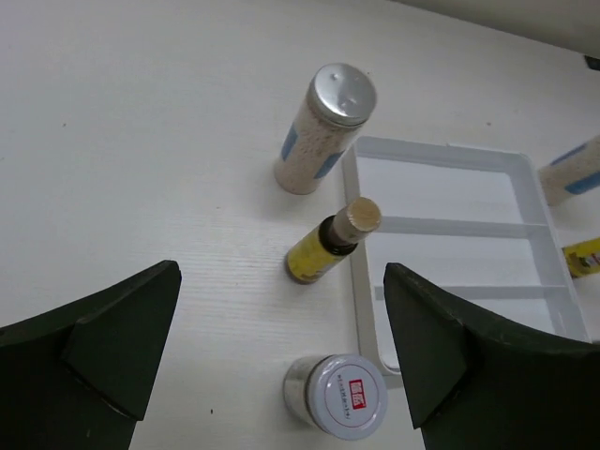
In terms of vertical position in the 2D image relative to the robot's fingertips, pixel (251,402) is further down.
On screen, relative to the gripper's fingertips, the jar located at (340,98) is higher.
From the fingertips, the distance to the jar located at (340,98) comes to 20.4 cm.
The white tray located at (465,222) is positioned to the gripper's right.
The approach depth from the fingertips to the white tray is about 21.4 cm.
